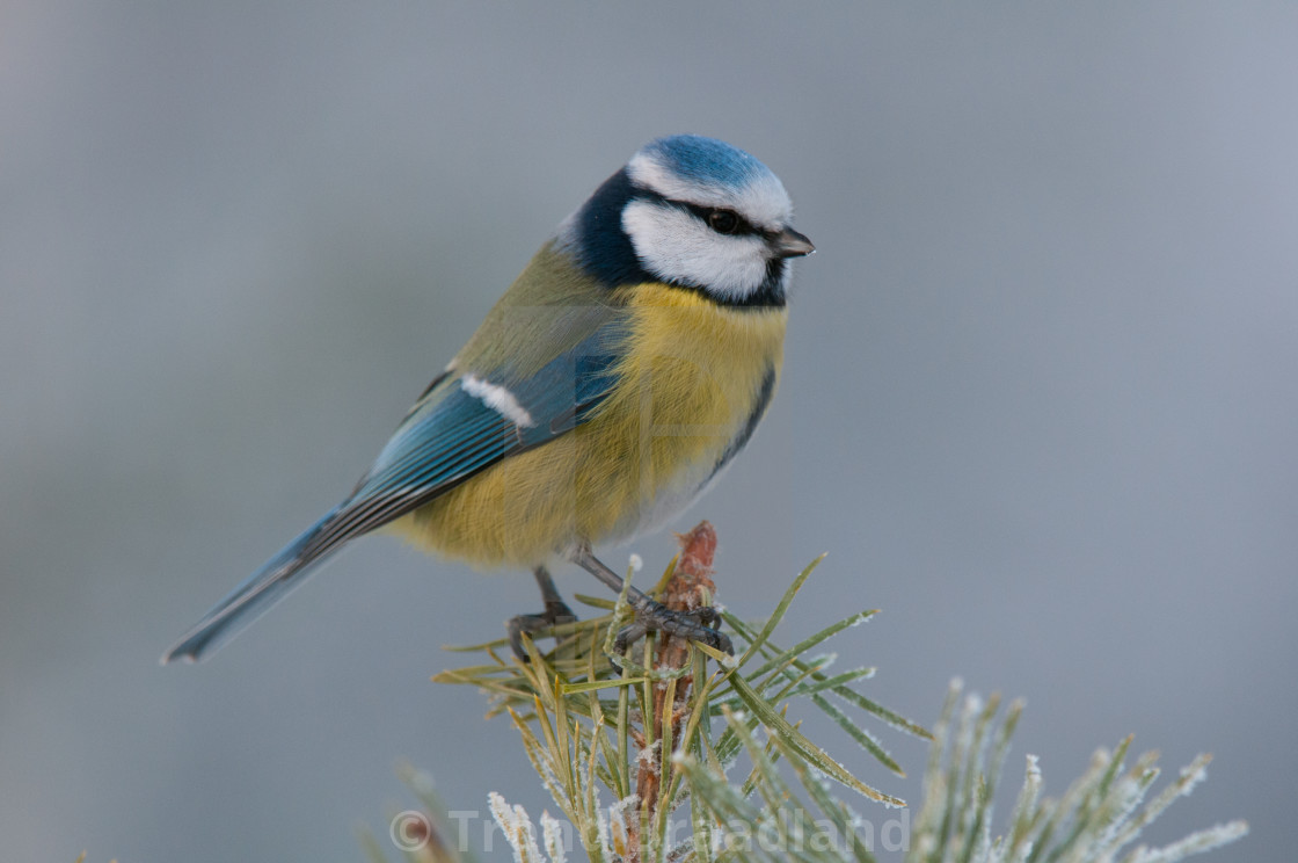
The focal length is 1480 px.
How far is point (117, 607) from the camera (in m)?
0.271
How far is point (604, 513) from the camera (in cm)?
20.0
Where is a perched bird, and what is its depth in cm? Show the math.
Position in the image: (583, 390)
Edge pixels: (162, 660), (786, 197)
Span in the image = √((786 - 162)² + (660 - 197)²) = 777 px
True span ≈ 10.9 cm
Distance = focal length × true span / span in the image = 1480 × 10.9 / 777 = 20.8 cm
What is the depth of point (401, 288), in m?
0.278
